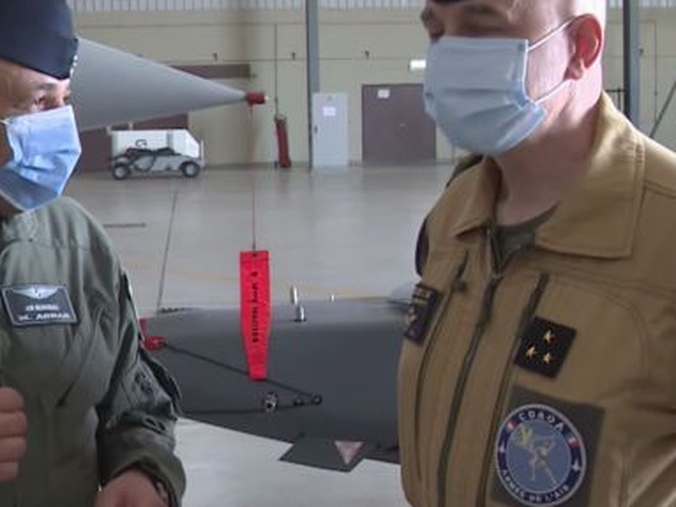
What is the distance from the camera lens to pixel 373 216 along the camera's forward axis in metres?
15.3

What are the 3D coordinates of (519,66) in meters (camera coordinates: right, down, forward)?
(0.23, -0.23, 1.39)

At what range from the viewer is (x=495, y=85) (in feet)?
4.62

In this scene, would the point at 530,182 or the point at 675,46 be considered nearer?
the point at 530,182

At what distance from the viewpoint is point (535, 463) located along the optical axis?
1302mm

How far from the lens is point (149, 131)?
24.8 m

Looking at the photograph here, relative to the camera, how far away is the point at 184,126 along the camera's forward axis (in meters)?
27.6

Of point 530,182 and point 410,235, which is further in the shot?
point 410,235

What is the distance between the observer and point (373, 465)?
5566 millimetres

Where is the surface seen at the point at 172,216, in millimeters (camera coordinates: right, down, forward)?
(-2334, -521, 15378)

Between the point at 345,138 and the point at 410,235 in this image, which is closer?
the point at 410,235

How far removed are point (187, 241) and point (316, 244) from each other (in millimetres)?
1716

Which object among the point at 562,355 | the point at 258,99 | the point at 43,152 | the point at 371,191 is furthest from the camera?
the point at 371,191

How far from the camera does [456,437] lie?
139cm

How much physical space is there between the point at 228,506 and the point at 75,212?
338cm

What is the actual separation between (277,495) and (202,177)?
2019 cm

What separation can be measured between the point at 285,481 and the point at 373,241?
7.59 m

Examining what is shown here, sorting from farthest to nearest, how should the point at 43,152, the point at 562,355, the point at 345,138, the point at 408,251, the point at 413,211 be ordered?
the point at 345,138
the point at 413,211
the point at 408,251
the point at 43,152
the point at 562,355

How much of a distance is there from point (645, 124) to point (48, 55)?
27414mm

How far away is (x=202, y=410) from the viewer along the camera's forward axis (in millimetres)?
4468

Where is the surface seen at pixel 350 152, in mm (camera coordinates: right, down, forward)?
(318, -2668, 29231)

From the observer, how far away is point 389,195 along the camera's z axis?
1856 centimetres

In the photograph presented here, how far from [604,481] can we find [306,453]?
121 inches
